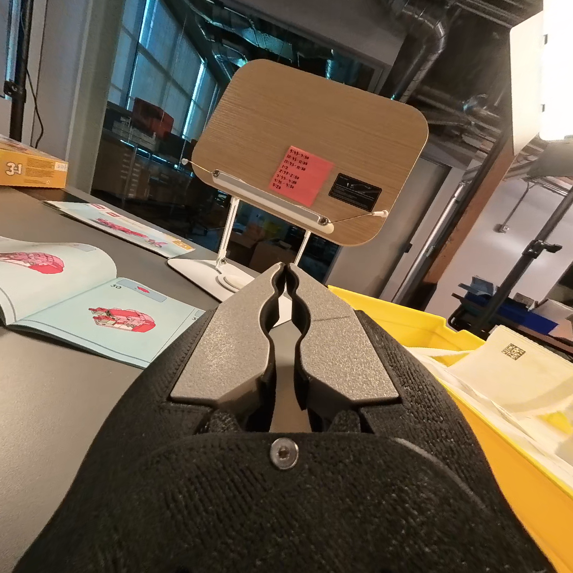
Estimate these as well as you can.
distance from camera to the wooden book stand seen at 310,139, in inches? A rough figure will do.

15

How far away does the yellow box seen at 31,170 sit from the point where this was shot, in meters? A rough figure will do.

0.45

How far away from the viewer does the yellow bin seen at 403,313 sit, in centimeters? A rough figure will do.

33

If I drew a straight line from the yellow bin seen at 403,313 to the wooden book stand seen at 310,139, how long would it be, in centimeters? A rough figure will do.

30

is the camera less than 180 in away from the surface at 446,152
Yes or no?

Yes

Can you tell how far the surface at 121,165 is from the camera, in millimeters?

3229

